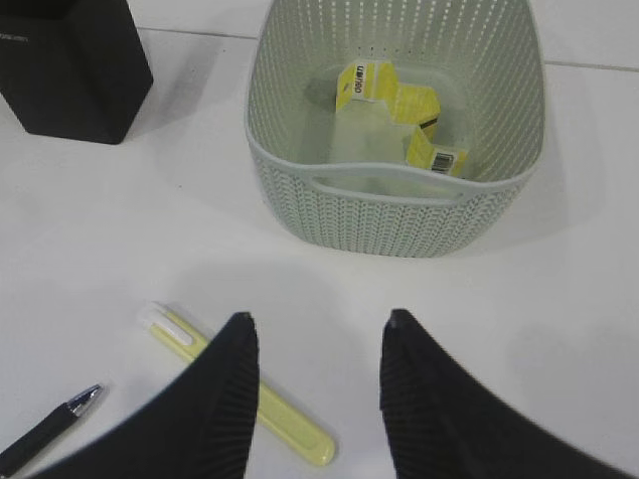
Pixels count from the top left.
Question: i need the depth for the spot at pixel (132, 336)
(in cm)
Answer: Roughly 28.3cm.

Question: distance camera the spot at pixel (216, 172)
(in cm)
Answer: 34.6cm.

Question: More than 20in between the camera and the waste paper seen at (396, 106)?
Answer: No.

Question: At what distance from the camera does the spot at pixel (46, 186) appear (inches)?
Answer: It's 13.5in away.

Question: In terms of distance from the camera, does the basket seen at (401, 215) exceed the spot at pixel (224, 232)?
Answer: No.

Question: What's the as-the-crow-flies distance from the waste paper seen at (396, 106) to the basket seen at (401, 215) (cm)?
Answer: Roughly 13.4cm in a straight line.

